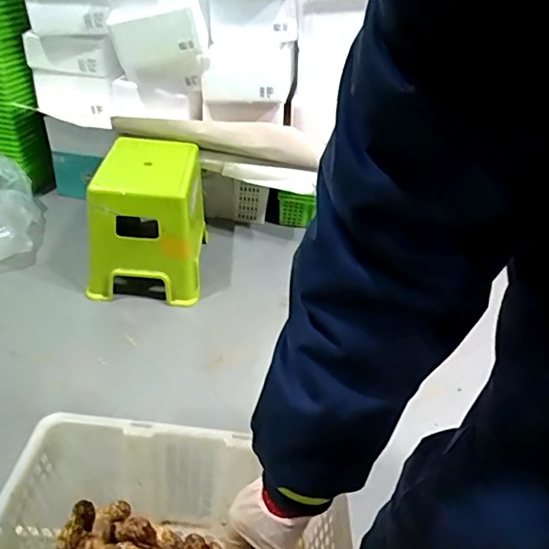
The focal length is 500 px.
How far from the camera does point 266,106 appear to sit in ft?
4.405

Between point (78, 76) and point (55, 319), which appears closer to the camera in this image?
point (55, 319)

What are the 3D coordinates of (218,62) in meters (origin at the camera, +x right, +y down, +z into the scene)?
(-0.143, -0.526, 1.279)

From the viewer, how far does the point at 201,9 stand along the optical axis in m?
1.204

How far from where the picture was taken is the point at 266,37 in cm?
127.1

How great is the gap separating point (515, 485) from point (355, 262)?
22.3 centimetres

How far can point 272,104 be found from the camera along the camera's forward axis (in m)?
1.347

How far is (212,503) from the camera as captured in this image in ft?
1.997

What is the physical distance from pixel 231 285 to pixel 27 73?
0.786m

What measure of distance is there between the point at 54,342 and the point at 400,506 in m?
0.859

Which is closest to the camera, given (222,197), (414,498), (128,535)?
(414,498)

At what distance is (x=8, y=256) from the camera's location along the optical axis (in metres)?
1.250

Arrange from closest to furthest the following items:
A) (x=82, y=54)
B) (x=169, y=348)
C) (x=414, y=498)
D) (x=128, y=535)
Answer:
1. (x=414, y=498)
2. (x=128, y=535)
3. (x=169, y=348)
4. (x=82, y=54)

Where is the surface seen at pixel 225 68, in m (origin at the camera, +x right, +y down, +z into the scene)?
(-0.123, -0.505, 1.262)

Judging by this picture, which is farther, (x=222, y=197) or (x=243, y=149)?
(x=222, y=197)

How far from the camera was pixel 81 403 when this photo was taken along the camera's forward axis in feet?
3.154

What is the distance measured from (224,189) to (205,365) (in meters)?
0.672

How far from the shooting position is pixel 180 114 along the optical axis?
55.02 inches

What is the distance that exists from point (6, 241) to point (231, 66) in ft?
2.344

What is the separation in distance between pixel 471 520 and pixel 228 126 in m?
1.111

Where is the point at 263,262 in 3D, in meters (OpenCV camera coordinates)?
(-0.031, -0.032, 1.396)

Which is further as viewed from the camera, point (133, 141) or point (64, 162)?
point (64, 162)

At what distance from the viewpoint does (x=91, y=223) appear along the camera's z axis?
1.082 metres
